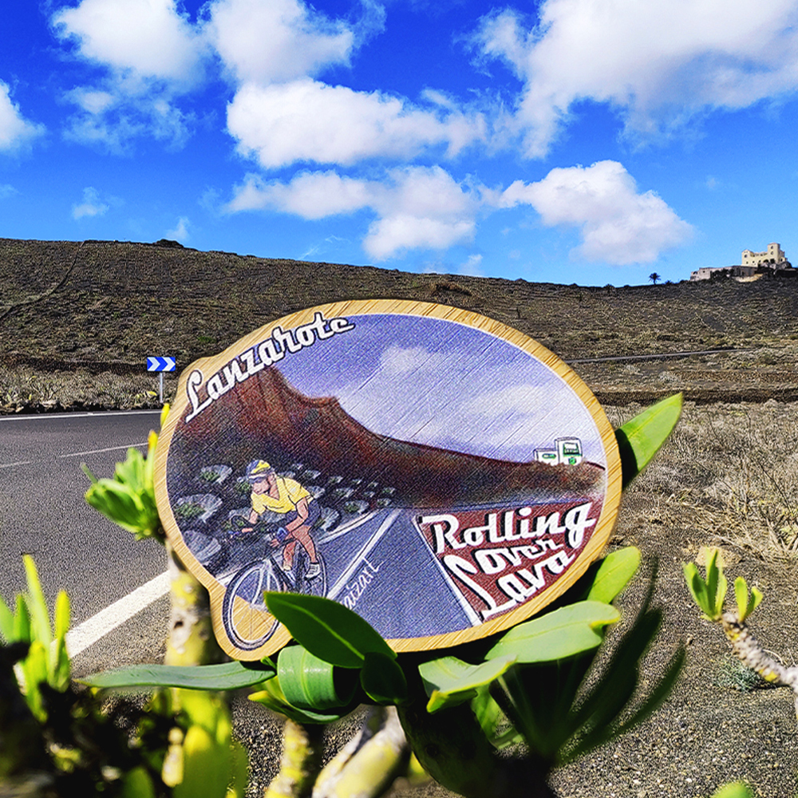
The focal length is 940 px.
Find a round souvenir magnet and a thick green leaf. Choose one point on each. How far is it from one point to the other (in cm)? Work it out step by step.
Round souvenir magnet: pixel (385, 472), depth ~ 17.8 cm
Thick green leaf: pixel (180, 677), depth ~ 16.2 cm
Difference in the image plane ~ 4.9 cm
Depth difference = 17.8 - 16.2 = 1.6 cm
Total distance = sqrt(difference in the image plane**2 + depth difference**2) = sqrt(4.9**2 + 1.6**2) = 5.2 cm
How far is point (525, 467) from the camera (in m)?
0.18
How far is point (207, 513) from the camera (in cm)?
18.0
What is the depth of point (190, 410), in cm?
18.5
